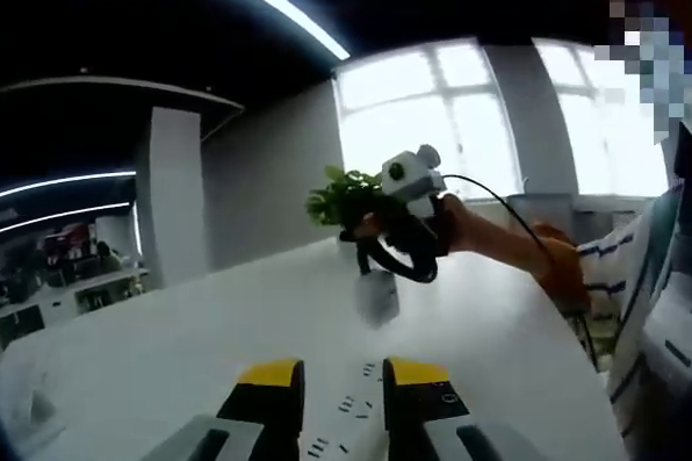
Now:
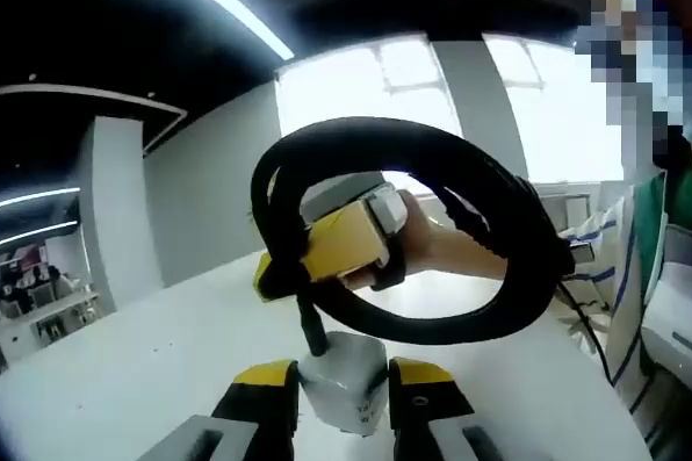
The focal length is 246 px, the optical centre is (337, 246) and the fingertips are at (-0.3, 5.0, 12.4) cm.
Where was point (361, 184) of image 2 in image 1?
[412, 187]
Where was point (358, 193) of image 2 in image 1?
[409, 197]
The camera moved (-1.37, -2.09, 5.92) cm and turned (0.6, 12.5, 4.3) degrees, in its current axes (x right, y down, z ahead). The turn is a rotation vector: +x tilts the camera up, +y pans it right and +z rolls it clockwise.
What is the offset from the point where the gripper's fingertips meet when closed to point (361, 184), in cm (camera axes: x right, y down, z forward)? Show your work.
In image 1: (412, 187)
Lens distortion: too large to triangulate
Depth by eye ≈ 19.2 cm
Right of the camera ≈ 1.9 cm
Down from the camera ≈ -5.0 cm
From the fingertips = (right, down, depth) - fingertips = (1.9, -5.0, 19.2) - (-0.3, 5.0, 12.4) = (2.2, -10.0, 6.8) cm
Is that point where the fingertips would close? no
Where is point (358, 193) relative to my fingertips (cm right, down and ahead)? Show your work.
In image 1: (409, 197)
Lens distortion: too large to triangulate
Depth by eye ≈ 19.3 cm
Right of the camera = (x - centre x) × depth / focal length = (358 - 337) × 19.3 / 246 = 1.6 cm
Down from the camera = (y - centre y) × depth / focal length = (193 - 246) × 19.3 / 246 = -4.2 cm
From the fingertips = (right, down, depth) - fingertips = (1.6, -4.2, 19.3) - (-0.3, 5.0, 12.4) = (1.9, -9.2, 6.9) cm
Is that point where the fingertips would close? no
